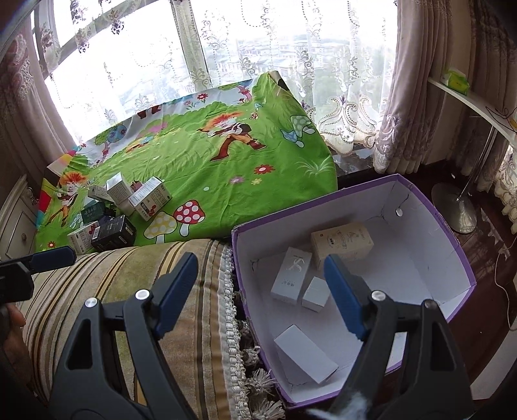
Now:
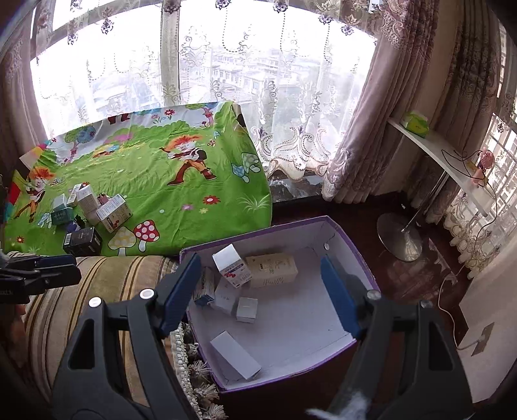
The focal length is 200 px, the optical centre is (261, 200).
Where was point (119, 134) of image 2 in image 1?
[151, 126]
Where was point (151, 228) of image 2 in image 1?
[194, 208]
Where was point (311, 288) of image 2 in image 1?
[388, 262]
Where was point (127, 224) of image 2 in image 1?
[166, 208]
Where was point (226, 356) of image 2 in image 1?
[293, 358]
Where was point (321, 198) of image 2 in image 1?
[373, 171]
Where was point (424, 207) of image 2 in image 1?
[475, 174]
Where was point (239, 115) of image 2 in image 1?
[279, 80]
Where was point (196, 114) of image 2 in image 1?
[232, 93]
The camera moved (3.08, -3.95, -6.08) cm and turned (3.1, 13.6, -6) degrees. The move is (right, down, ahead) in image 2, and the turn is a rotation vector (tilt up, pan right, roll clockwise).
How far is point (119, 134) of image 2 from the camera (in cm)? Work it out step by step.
In image 1: (151, 126)
Lens distortion: too large to triangulate
Depth by eye ≈ 59.9 cm
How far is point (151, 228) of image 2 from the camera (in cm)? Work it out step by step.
In image 1: (194, 208)
Lens distortion: too large to triangulate
Depth by eye ≈ 34.3 cm
